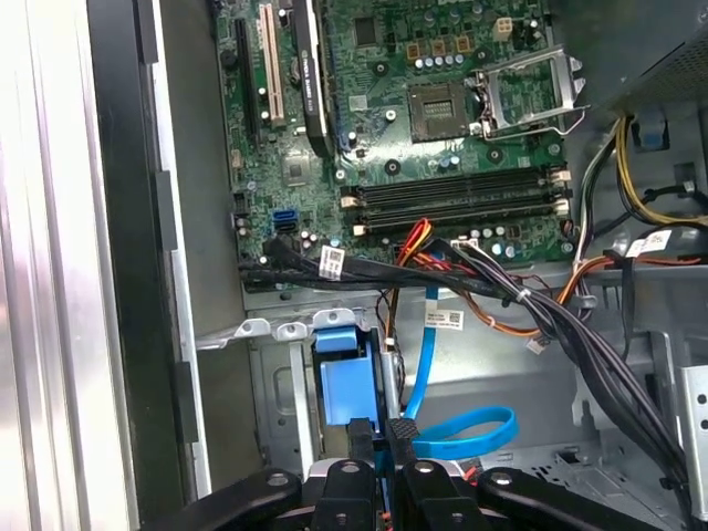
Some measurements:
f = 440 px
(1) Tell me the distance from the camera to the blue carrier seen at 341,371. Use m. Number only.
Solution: 0.181
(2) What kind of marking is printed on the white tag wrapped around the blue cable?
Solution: A square code and small print
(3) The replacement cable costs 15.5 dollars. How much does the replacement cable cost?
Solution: The replacement cable costs 15.5 dollars.
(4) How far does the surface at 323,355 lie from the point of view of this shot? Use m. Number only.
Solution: 0.184
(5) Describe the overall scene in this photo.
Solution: The photo looks down into an open metal computer case with a motherboard at the top and bundles of cables running across the middle. A bright blue plastic part and a flat blue cable sit lower down. A black gripper reaches in from the bottom edge.
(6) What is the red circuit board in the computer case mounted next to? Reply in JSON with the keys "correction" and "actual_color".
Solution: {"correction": "The circuit board in the case is not red.", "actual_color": "green"}
